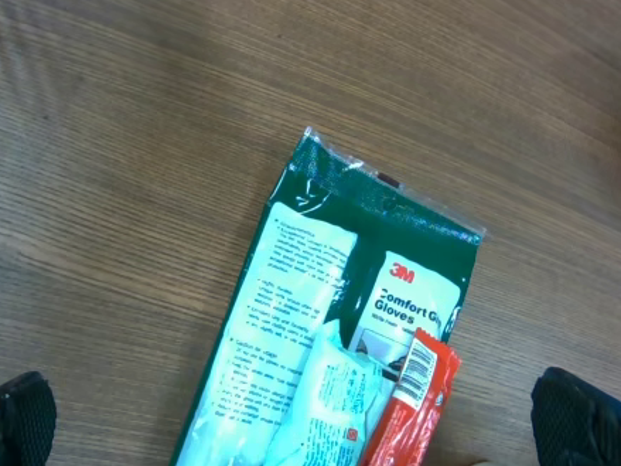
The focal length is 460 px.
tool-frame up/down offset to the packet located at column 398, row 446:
down by 11.4 cm
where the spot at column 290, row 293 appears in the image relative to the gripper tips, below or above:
above
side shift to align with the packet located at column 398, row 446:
right by 5.0 cm
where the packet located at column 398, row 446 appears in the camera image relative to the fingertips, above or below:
below
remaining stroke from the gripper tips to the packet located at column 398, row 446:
8.0 cm
